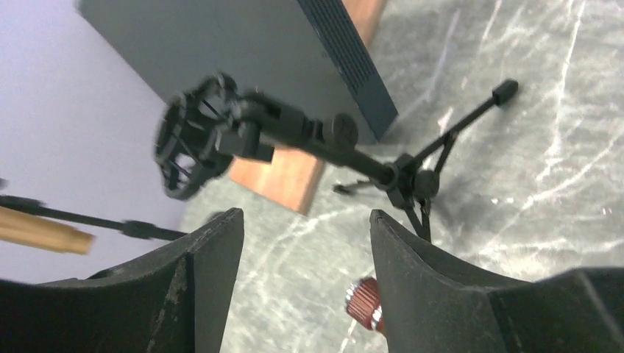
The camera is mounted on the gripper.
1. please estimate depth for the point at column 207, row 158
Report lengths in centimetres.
18.1 centimetres
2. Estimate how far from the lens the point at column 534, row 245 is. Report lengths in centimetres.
21.7 centimetres
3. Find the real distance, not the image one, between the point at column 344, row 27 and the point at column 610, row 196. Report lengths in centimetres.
22.1 centimetres
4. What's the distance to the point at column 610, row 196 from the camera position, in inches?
7.7 inches
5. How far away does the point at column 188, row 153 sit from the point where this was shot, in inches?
7.4 inches
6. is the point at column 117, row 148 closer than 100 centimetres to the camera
Yes
